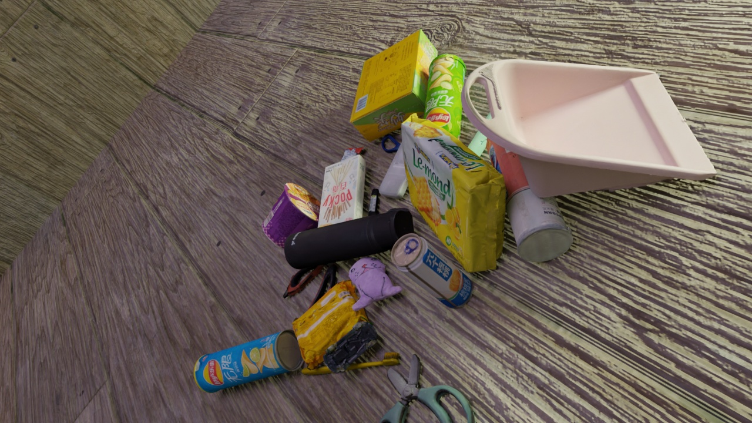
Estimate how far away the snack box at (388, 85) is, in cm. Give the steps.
Edge pixels: (353, 103), (437, 54)
Physical span parallel to the image plane ≈ 20.1 cm
Span in pixels = √((437 − 353)² + (103 − 54)²) = 97 px
Focal length ≈ 540 px
Depth = focal length × physical span / span in pixels = 540 × 20.1 / 97 = 111.9 cm
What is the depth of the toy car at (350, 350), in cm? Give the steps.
Edge pixels: (327, 366), (374, 326)
Physical span parallel to the image plane ≈ 9.4 cm
Span in pixels = √((374 − 327)² + (366 − 326)²) = 62 px
Depth = focal length × physical span / span in pixels = 540 × 9.4 / 62 = 81.9 cm
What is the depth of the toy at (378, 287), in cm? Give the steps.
Edge pixels: (352, 308), (401, 287)
Physical span parallel to the image plane ≈ 8.7 cm
Span in pixels = √((401 − 352)² + (308 − 287)²) = 53 px
Depth = focal length × physical span / span in pixels = 540 × 8.7 / 53 = 88.6 cm
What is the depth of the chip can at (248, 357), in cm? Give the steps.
Edge pixels: (193, 376), (299, 347)
Physical span parallel to the image plane ≈ 19.2 cm
Span in pixels = √((299 − 193)² + (376 − 347)²) = 110 px
Depth = focal length × physical span / span in pixels = 540 × 19.2 / 110 = 94.3 cm
